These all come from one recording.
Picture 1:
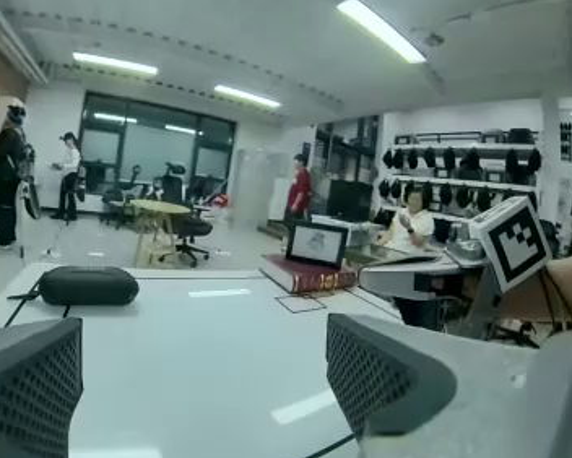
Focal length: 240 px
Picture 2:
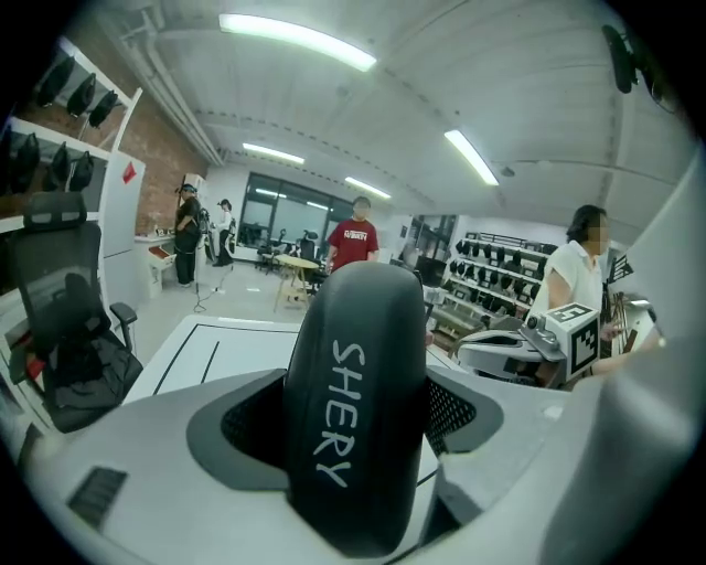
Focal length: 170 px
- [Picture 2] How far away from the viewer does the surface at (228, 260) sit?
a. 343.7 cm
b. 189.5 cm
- a.
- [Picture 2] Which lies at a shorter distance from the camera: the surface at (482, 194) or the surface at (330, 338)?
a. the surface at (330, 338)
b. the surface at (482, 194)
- a.
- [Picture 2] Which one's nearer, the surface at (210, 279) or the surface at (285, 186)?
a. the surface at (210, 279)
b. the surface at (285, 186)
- a.
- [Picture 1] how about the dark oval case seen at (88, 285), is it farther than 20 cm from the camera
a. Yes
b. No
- a.
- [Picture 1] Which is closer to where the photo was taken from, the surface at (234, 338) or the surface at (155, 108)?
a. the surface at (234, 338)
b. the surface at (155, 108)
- a.
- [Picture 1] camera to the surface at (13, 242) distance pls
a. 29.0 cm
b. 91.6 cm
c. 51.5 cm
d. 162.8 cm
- d.
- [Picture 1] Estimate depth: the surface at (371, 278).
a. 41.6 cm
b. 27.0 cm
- b.
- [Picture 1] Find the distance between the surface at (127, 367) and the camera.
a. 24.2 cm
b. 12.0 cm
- a.
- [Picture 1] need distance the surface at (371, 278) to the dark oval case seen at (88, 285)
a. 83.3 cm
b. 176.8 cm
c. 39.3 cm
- c.
